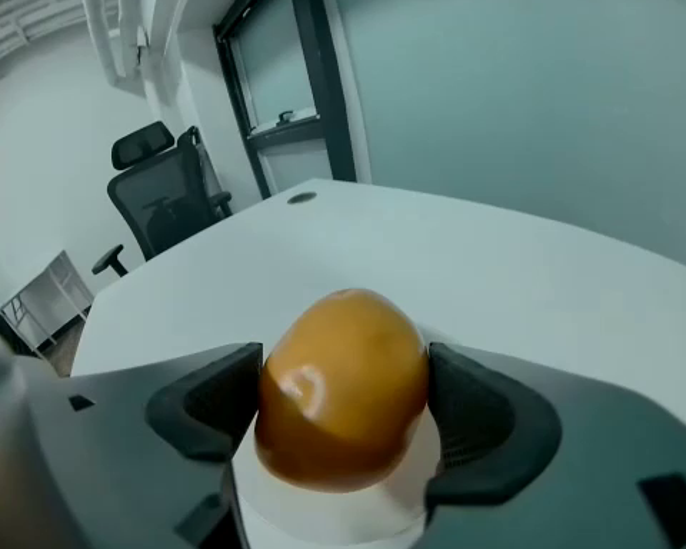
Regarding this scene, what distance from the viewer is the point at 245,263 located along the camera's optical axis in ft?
1.06

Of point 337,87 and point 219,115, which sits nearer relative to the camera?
point 337,87

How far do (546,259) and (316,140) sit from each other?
109.5 centimetres

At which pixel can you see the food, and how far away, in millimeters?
[343, 378], 72 millimeters

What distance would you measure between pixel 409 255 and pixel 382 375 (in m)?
0.21

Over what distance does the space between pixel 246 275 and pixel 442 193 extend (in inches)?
29.30

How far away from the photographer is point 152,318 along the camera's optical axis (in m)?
0.27

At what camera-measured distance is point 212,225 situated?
1.08 meters

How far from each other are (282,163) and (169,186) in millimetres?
733

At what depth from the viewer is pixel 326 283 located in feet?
0.84

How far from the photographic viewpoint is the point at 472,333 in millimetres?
172

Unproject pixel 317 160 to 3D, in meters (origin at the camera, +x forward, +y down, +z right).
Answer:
(1.062, -0.612, -0.140)

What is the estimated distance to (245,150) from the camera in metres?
1.36

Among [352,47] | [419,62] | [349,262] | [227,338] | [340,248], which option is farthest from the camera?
[352,47]

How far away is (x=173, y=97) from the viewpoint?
1221 mm

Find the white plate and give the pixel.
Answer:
[337, 513]

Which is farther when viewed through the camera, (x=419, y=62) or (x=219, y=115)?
(x=219, y=115)

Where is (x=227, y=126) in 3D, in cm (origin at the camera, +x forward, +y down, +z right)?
(119.5, -101.0, -82.6)

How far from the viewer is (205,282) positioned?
0.31 m
